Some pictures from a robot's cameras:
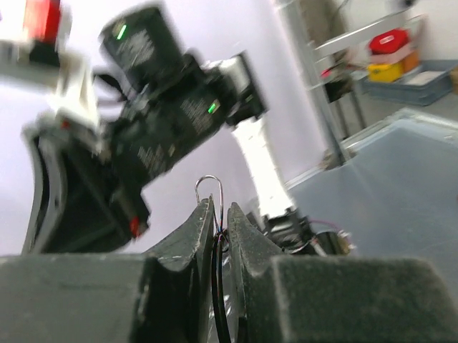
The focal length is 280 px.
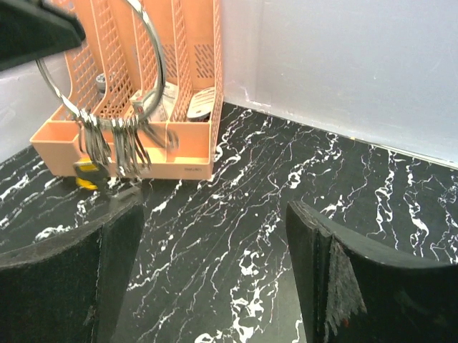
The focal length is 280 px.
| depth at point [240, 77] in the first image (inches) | 10.6 |
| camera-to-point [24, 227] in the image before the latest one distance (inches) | 29.4 |
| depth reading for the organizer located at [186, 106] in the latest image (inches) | 27.1 |
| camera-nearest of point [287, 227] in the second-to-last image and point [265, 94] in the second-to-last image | point [287, 227] in the second-to-last image |
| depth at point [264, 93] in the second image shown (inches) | 27.7 |
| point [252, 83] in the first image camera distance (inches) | 11.0 |
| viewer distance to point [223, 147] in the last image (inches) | 24.1 |
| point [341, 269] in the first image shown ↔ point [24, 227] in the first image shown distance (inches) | 35.8 |
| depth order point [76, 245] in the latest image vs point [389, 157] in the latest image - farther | point [389, 157] in the latest image |
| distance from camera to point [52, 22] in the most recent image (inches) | 5.9 |
